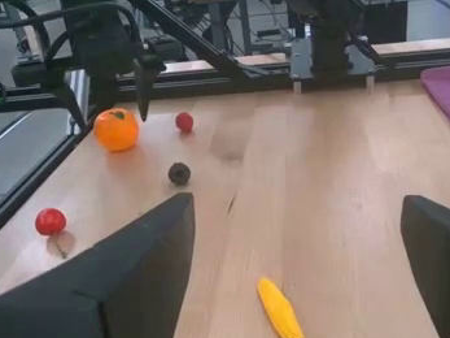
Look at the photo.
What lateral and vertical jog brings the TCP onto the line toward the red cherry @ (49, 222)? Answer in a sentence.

In the wrist camera view, aligning the jaws with the red cherry @ (49, 222) takes a move of 210 millimeters left and 147 millimeters down.

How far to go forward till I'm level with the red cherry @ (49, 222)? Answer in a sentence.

Along the gripper's pointing direction, the red cherry @ (49, 222) lies ahead of the fingertips by 244 millimeters.

